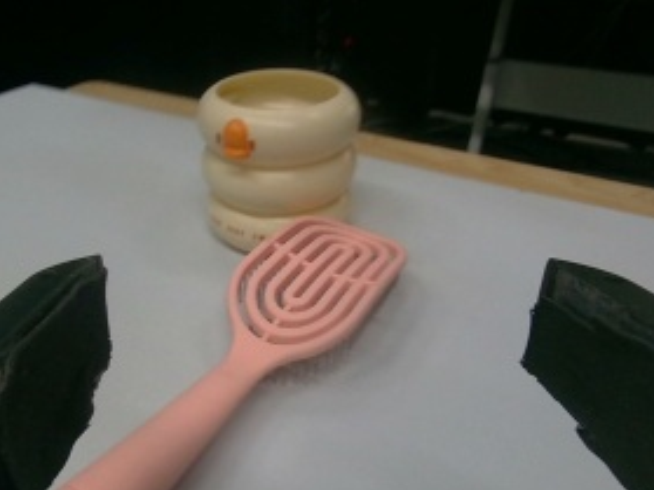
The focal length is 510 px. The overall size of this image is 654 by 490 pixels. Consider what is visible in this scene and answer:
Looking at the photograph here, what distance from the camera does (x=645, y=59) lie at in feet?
5.59

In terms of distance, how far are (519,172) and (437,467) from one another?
1.157 feet

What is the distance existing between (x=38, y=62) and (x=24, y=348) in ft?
3.65

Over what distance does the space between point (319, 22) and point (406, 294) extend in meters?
1.75

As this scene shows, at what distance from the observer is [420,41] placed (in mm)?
1690

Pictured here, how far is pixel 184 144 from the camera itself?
1.603 feet

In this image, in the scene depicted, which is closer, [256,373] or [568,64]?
[256,373]

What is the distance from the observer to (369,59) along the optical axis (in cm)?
192.5

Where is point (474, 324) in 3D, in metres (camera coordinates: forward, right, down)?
(0.296, 0.081, 0.045)

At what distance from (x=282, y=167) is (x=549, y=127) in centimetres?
204.1

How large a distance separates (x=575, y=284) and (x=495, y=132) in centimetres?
217.2

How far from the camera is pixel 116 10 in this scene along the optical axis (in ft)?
3.65

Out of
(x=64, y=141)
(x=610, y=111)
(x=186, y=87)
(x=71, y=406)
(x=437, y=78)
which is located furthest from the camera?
(x=437, y=78)

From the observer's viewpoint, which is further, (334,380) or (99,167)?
(99,167)

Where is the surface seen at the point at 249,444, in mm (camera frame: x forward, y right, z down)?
(222, -35, 89)

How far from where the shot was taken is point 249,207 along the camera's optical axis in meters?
0.32

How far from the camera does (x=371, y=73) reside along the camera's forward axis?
6.331 feet

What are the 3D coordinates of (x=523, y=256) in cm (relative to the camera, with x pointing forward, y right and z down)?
(35.3, 12.8, 0.8)

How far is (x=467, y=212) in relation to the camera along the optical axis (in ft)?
1.31

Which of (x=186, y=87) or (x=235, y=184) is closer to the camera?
(x=235, y=184)

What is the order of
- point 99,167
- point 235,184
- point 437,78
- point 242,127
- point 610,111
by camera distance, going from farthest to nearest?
point 437,78 > point 610,111 > point 99,167 > point 235,184 > point 242,127

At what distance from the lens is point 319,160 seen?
0.32 meters

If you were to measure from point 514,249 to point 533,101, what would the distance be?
58.30 inches
